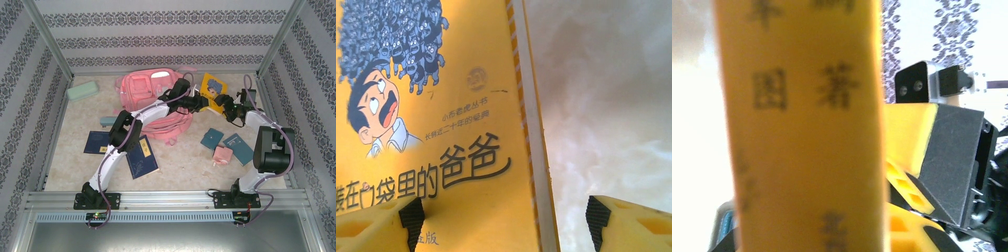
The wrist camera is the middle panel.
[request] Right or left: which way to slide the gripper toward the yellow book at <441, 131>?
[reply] left
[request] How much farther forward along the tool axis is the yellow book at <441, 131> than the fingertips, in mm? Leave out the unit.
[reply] 10
